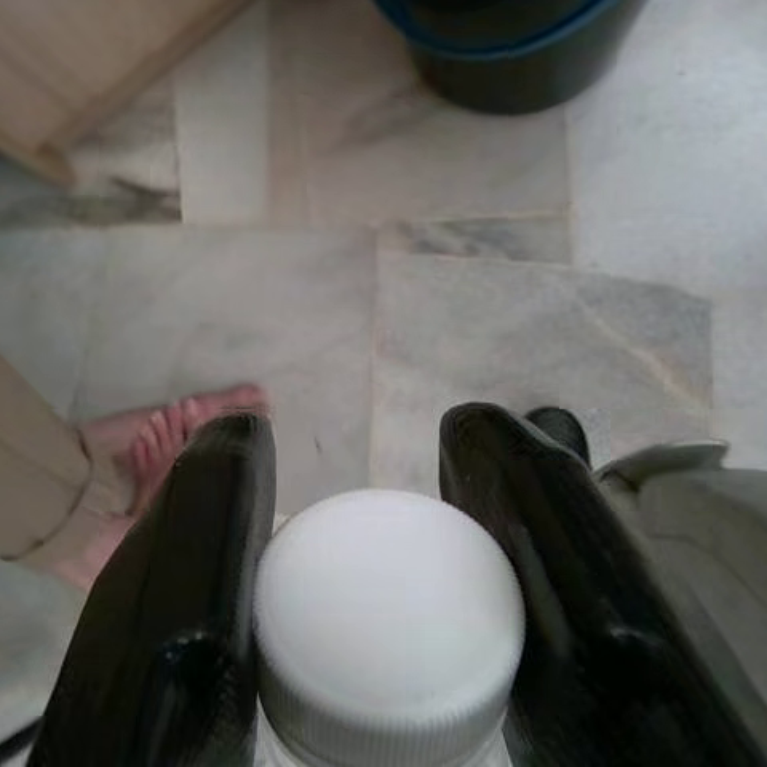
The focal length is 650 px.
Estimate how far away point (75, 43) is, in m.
0.645
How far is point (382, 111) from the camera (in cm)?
70.5
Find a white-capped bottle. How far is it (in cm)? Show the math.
Pixel: (387, 615)
Edges: (256, 627), (524, 627)
Size in pixels = 524 - 256 = 268 px
True size: about 2.6 cm
Depth = focal length * true size / size in pixels = 650 * 2.6 / 268 = 6.3 cm
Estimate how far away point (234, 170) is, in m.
0.748
